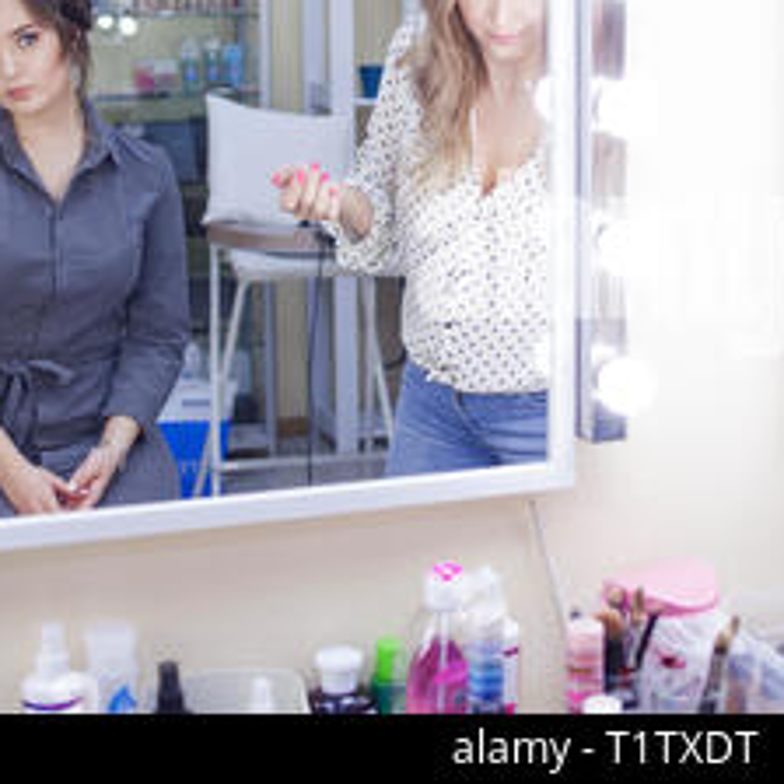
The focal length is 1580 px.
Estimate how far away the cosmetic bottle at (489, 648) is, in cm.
116.2
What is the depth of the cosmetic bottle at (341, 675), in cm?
114.6
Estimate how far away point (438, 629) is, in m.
1.159
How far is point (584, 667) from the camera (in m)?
1.175
